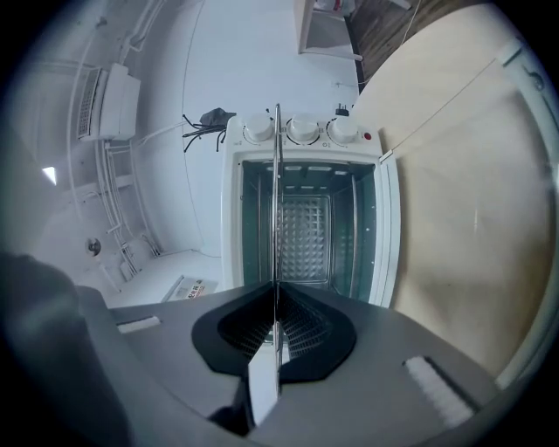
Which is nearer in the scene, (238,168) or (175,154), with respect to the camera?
(238,168)

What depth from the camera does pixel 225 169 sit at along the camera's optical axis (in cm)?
17.2

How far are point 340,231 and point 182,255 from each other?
2160 mm

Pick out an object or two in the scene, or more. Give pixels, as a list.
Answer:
- wire rack [277,217]

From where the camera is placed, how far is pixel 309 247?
1.352ft

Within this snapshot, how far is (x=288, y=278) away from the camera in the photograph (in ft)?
1.39

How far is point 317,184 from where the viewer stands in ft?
0.98

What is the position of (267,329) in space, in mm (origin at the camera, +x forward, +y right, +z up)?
(92, -11, -92)

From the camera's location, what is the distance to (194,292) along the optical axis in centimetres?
116.8

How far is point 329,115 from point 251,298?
248 millimetres

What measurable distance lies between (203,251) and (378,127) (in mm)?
2109

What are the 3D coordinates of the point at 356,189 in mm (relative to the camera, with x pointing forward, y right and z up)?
(228, 143, 58)

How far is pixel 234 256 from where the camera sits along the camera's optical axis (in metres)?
0.18

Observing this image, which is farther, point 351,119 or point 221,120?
point 221,120

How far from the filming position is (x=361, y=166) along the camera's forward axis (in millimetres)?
182

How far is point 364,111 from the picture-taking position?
8.13 inches

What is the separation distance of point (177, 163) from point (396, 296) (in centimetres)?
199.7

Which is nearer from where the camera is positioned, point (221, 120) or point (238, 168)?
point (238, 168)
